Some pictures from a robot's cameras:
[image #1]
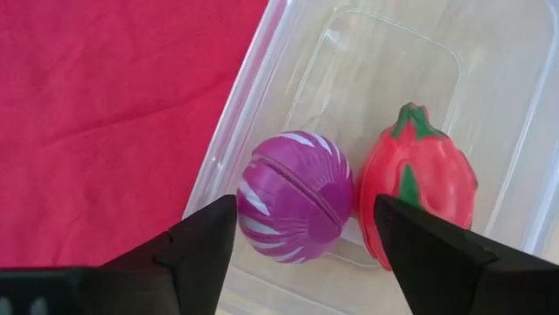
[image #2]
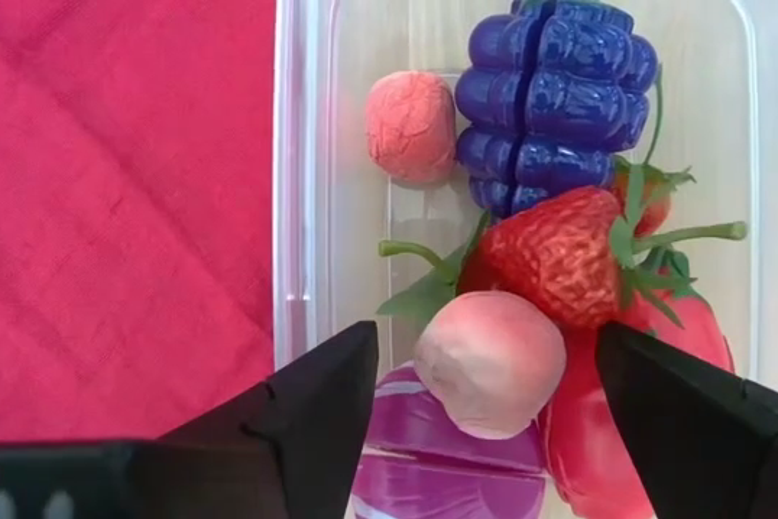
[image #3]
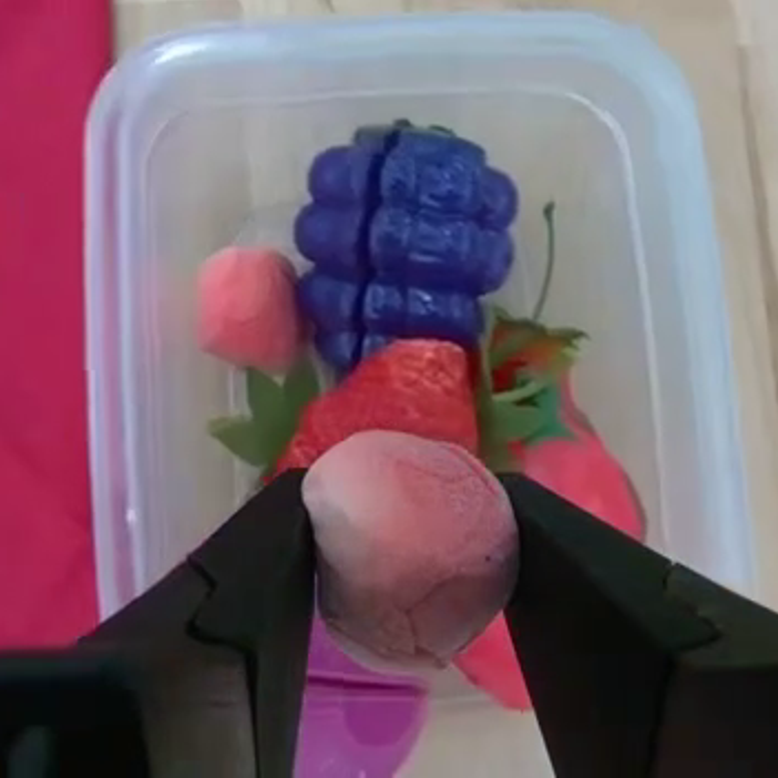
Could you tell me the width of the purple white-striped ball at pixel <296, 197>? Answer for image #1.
Measured across, the purple white-striped ball at pixel <296, 197> comes to 1.8 inches.
